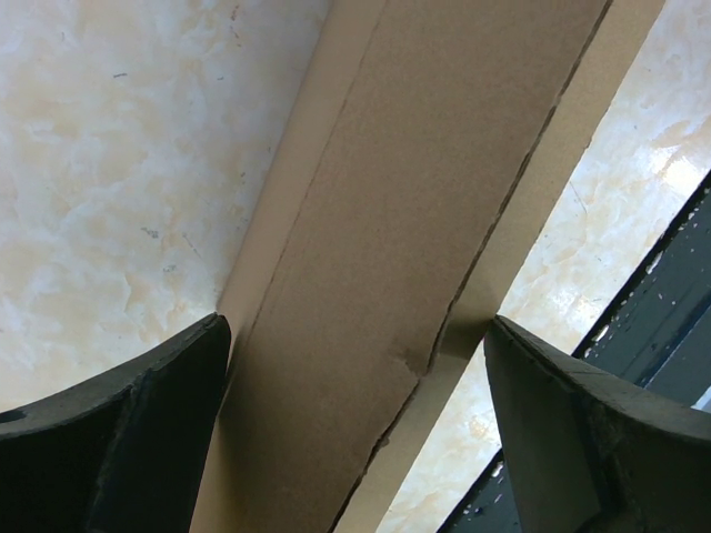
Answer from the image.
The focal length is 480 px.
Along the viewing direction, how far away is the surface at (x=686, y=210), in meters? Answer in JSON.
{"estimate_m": 0.341}
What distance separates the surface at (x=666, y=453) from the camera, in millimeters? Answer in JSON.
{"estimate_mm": 61}
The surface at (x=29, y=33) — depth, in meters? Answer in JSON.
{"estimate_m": 0.254}
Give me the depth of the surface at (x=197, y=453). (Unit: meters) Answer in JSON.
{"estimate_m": 0.120}
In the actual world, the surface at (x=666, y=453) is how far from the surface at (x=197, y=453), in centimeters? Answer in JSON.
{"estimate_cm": 10.1}
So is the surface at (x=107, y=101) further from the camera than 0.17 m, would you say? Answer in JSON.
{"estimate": true}
